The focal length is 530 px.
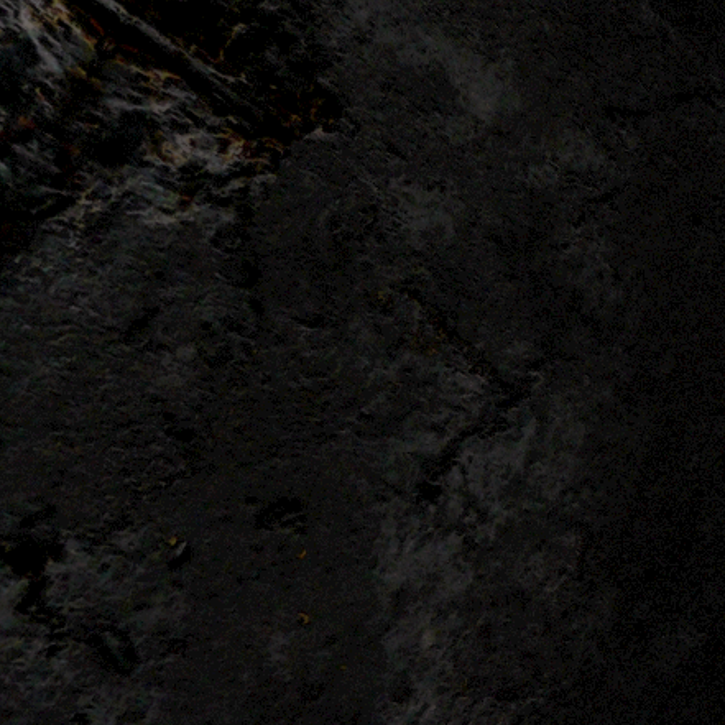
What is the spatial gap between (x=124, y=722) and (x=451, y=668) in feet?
2.83

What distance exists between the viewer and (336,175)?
4.77 ft

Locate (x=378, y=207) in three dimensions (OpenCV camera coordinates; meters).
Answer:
(0.05, -0.43, 1.50)

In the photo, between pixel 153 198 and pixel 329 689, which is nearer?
pixel 153 198

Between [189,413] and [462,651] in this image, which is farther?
[462,651]

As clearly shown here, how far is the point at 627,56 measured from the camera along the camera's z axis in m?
1.95

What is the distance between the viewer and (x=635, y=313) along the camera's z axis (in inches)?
74.2

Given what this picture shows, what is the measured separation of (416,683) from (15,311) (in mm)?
1384

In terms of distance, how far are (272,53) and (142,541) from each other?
50.0 inches

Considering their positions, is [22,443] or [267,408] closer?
[22,443]

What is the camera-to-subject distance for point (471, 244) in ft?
5.31

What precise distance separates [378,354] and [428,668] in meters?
0.90

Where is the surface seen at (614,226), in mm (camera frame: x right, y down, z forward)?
(883, -476, 1872)

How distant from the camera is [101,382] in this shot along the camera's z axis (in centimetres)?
118

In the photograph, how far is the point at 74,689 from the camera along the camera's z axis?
1116 millimetres

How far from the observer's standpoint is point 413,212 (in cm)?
155

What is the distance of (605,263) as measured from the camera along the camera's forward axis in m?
1.84

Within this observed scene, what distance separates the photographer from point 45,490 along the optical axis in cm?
112

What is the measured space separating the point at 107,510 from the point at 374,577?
2.30 ft

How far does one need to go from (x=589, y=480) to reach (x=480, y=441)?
458mm

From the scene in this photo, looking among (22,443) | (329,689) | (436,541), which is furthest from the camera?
(436,541)

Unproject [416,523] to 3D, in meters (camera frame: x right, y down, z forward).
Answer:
(0.15, 0.46, 1.48)

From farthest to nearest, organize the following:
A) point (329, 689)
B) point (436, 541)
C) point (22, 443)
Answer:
point (436, 541), point (329, 689), point (22, 443)
